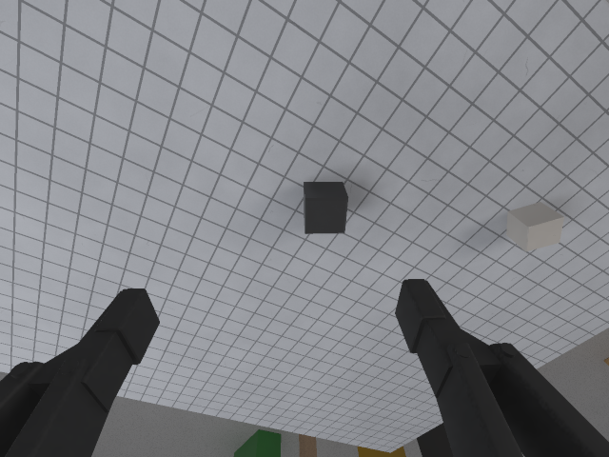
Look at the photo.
The camera is separated from the cube at <324, 208> by 0.175 m.
Of the surface at <278, 259> and the surface at <493, 325>, the camera is closer to the surface at <278, 259>.
From where the picture was taken, the surface at <555, 283> is about 0.257 m away.
The distance from the cube at <324, 208> to the surface at <493, 325> is 0.241 m.
The distance separating the surface at <403, 125> and the surface at <278, 259> is roughly 0.135 m.
